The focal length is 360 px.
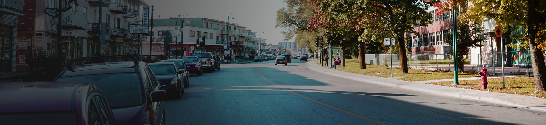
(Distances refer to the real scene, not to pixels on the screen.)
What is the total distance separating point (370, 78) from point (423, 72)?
5839mm

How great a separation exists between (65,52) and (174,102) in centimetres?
2428

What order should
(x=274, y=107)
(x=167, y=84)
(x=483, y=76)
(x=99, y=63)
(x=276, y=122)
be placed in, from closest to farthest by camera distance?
(x=99, y=63) → (x=276, y=122) → (x=274, y=107) → (x=167, y=84) → (x=483, y=76)

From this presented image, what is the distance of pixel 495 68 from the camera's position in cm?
2783

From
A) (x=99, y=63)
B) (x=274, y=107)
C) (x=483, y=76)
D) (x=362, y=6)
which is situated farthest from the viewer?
(x=362, y=6)

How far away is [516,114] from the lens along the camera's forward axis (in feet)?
28.1

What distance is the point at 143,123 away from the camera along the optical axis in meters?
4.44

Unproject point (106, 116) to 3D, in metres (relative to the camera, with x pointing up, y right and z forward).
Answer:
(-0.44, -1.35, 2.92)

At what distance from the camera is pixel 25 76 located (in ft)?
52.8

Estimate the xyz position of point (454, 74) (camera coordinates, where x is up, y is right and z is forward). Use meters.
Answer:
(-0.52, 8.08, 15.99)

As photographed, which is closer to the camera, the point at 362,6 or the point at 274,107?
the point at 274,107

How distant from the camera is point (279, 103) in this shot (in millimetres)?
10086

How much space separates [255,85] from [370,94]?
549 cm

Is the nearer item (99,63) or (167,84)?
(99,63)

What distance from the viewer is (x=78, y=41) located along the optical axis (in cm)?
3150

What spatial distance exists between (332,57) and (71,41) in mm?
33080

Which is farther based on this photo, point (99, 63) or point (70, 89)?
point (99, 63)

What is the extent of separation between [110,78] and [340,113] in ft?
16.8

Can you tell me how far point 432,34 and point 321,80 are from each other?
3946cm

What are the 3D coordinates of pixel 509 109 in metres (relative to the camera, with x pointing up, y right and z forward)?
(-1.23, 6.14, 9.38)

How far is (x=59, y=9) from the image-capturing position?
16453 millimetres

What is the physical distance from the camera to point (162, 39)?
232 feet

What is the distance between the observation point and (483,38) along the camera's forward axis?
28.6 m
